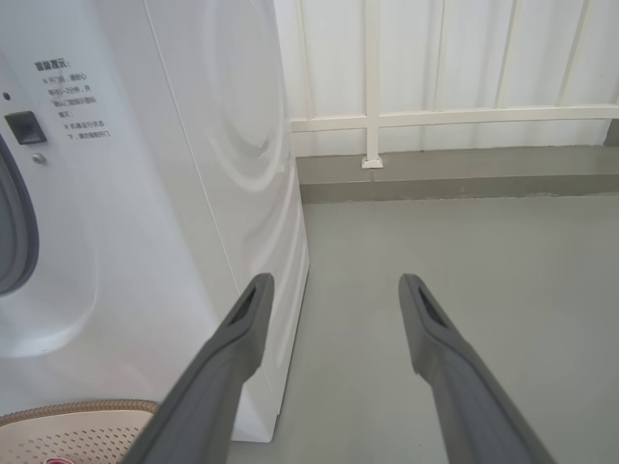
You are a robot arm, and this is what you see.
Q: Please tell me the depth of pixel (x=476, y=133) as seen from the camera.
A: Roughly 116.2 centimetres from the viewpoint.
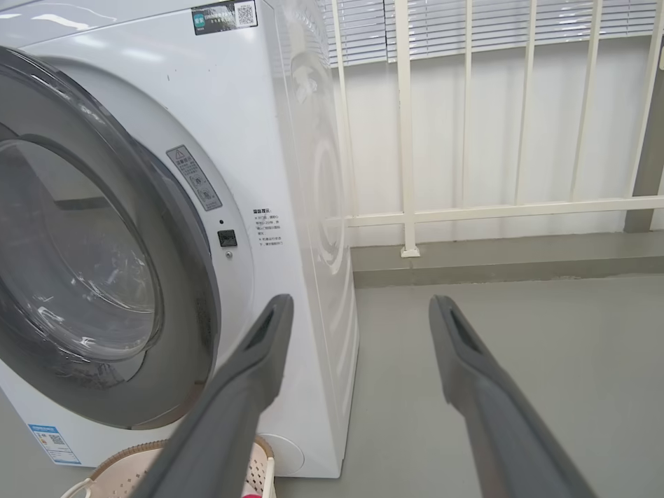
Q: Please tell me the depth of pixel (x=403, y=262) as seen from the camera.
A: Roughly 130.4 centimetres from the viewpoint.
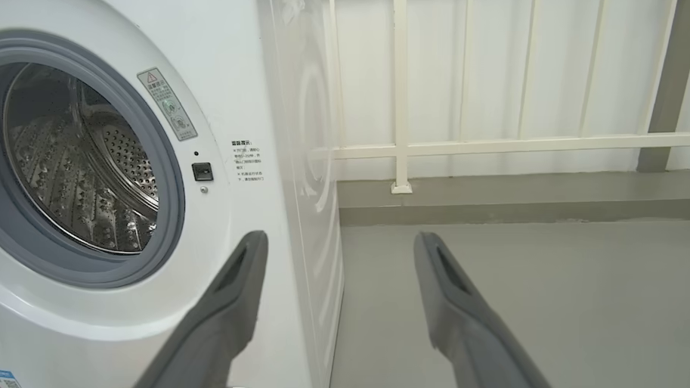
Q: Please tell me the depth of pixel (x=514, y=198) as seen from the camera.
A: Roughly 125.7 centimetres from the viewpoint.
